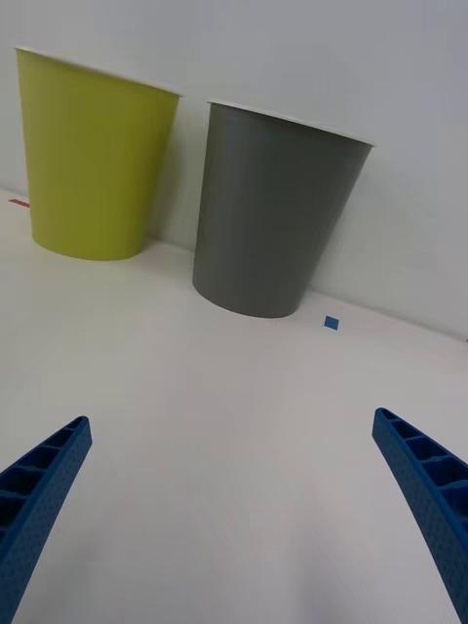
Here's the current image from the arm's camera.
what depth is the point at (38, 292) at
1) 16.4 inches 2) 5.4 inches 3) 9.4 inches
1) 16.4 inches
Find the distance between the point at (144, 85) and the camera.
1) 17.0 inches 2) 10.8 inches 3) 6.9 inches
1) 17.0 inches
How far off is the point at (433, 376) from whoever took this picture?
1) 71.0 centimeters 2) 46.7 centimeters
2) 46.7 centimeters
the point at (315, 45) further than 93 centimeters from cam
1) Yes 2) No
2) No
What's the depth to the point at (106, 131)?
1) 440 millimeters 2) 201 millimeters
1) 440 millimeters
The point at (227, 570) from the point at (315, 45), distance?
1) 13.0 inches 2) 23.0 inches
2) 23.0 inches
